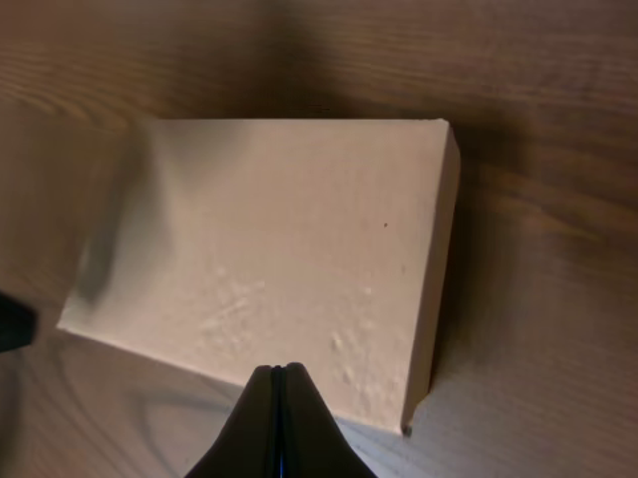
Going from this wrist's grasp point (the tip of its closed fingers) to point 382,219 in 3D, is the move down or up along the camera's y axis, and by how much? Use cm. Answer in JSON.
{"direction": "up", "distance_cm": 4.3}

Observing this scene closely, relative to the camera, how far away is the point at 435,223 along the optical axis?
0.190 meters

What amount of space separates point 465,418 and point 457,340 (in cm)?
4.5

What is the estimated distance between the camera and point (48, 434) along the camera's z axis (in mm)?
357

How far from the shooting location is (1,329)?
18.8 cm

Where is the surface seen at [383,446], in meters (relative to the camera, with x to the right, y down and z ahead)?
(0.039, 0.128, 0.269)

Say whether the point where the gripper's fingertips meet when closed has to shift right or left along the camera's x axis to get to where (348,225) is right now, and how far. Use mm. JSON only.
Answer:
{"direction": "right", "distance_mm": 22}

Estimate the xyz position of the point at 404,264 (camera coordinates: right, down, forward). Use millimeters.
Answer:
(36, 11, 188)

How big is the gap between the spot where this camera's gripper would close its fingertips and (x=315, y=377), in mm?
96

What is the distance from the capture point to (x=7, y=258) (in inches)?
16.78

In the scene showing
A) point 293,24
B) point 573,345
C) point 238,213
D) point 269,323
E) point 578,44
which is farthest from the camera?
point 293,24

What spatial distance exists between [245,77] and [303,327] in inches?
10.15

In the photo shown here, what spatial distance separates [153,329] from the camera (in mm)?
217

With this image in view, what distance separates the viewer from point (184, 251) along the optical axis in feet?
0.736

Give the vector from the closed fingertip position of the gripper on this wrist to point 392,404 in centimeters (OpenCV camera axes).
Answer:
(3.8, 3.2, 8.1)

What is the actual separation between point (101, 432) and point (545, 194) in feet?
1.221

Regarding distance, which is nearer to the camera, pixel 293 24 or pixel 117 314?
pixel 117 314

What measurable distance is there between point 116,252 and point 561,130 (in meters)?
0.278

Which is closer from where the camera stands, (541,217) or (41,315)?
(541,217)

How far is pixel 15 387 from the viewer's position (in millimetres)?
383

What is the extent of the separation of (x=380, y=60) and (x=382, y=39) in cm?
1.8

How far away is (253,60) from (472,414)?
317mm

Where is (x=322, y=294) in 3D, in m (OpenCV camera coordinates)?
(0.001, 0.025, 0.195)

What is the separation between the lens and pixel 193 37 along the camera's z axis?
1.317ft

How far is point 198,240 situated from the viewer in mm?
223

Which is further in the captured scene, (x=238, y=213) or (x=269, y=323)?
(x=238, y=213)

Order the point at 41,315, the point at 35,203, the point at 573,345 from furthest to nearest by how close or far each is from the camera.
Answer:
the point at 35,203, the point at 41,315, the point at 573,345
